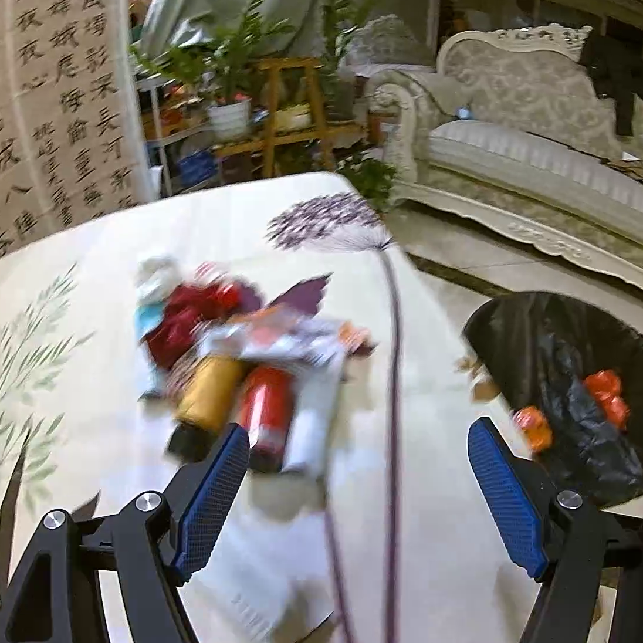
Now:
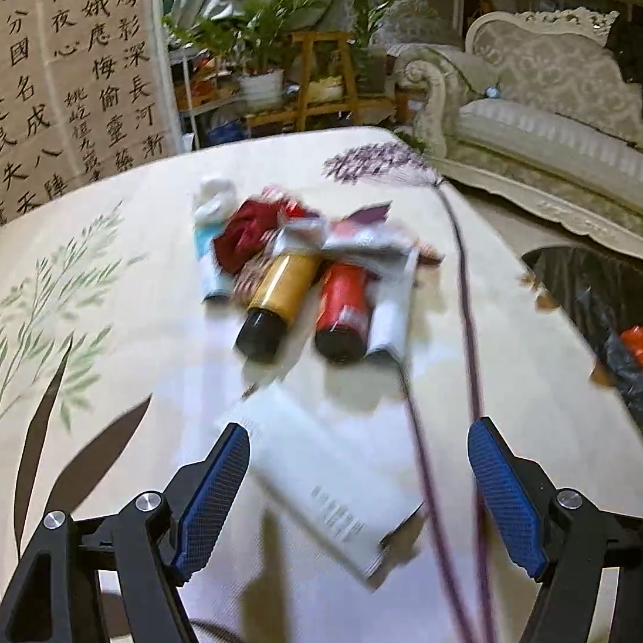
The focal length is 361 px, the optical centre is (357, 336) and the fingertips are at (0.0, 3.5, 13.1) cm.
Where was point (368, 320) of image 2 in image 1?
[285, 435]
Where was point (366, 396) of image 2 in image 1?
[285, 507]
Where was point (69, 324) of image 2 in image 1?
[27, 406]
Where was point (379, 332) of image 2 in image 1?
[295, 449]
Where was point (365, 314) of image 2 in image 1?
[282, 430]
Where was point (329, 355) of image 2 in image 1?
[251, 465]
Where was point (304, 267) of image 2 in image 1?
[229, 370]
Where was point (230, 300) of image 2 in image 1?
[163, 398]
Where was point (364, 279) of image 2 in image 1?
[287, 382]
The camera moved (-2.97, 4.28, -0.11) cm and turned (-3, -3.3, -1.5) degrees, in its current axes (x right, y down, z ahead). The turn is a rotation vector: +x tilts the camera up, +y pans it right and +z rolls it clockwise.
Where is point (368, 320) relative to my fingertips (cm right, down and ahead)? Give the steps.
Same point in image 1: (285, 435)
Lens distortion: small
With the camera's turn undone = (285, 435) rotated by (3, 3.3, 1.5) degrees = (305, 412)
Shift in y = 412 - 320 = 92 px
Pixels from centre = 412 - 336 = 76 px
Depth = (focal length · move down - pixels from centre · move ahead) / shift = (361 · 4.28 - 76 · (-0.11)) / 92 = (1545.08 - (-8.36)) / 92 = 1553.44 / 92 = 16.9 cm
Right of the camera = (x - centre x) · depth / focal length = (368 - 357) · 16.9 / 361 = 0.5 cm
Down from the camera = (y - centre y) · depth / focal length = (320 - 336) · 16.9 / 361 = -0.7 cm
From the fingertips = (right, down, depth) - fingertips = (0.5, -0.7, 16.9) - (0.0, 3.5, 13.1) = (0.5, -4.2, 3.8) cm
Would closing now pinch that exact spot? no
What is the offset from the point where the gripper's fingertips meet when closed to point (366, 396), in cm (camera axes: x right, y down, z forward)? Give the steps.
Same point in image 1: (285, 507)
Lens distortion: too large to triangulate
Estimated depth ≈ 15.6 cm
Right of the camera = (x - centre x) · depth / focal length = (366 - 357) · 15.6 / 361 = 0.4 cm
Down from the camera = (y - centre y) · depth / focal length = (396 - 336) · 15.6 / 361 = 2.6 cm
From the fingertips = (right, down, depth) - fingertips = (0.4, 2.6, 15.6) - (0.0, 3.5, 13.1) = (0.4, -0.9, 2.5) cm
Would closing now pinch that exact spot? no
